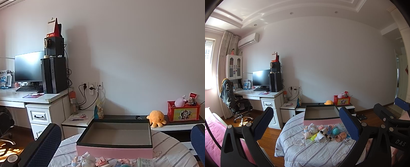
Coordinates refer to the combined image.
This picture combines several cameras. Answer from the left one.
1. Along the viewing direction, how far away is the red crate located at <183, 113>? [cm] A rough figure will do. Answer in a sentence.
The red crate located at <183, 113> sits 139 centimetres from the camera.
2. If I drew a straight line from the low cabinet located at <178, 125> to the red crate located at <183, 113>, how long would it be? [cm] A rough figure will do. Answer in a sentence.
In the real scene, the low cabinet located at <178, 125> and the red crate located at <183, 113> are separated by 16 centimetres, point to point.
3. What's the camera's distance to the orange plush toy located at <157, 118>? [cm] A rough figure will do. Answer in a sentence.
The estimated depth of the orange plush toy located at <157, 118> from the camera is 138 centimetres.
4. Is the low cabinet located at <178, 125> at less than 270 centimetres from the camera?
Yes
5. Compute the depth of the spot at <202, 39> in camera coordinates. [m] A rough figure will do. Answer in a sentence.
The spot at <202, 39> lies at roughly 1.43 metres from the camera.
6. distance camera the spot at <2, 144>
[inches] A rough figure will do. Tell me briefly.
The depth of the spot at <2, 144> is 70 inches.
